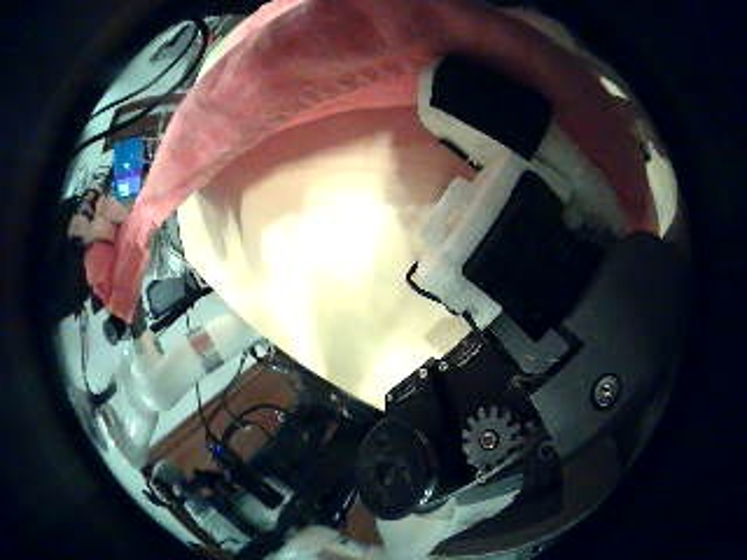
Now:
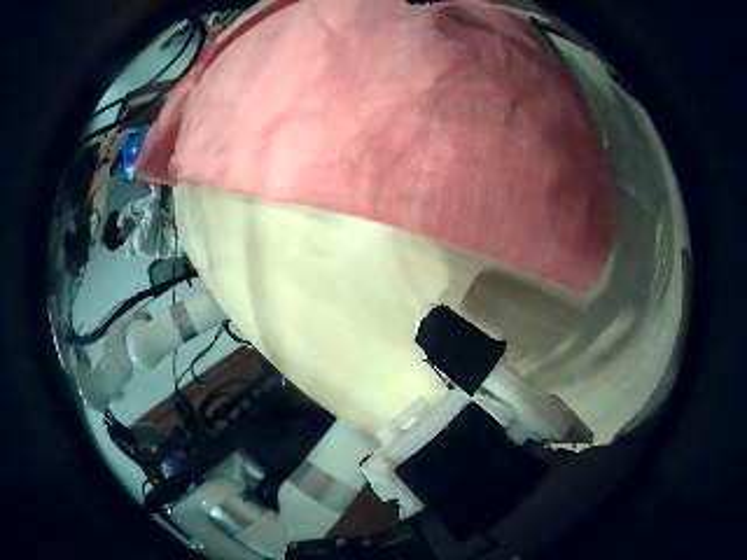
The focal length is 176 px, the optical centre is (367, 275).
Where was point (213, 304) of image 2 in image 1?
[238, 321]
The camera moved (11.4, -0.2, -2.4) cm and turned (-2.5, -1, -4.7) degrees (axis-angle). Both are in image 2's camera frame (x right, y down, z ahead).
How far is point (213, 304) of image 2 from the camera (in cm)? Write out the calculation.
In image 1: (238, 321)
Lens distortion: too large to triangulate
Depth ≈ 34.7 cm
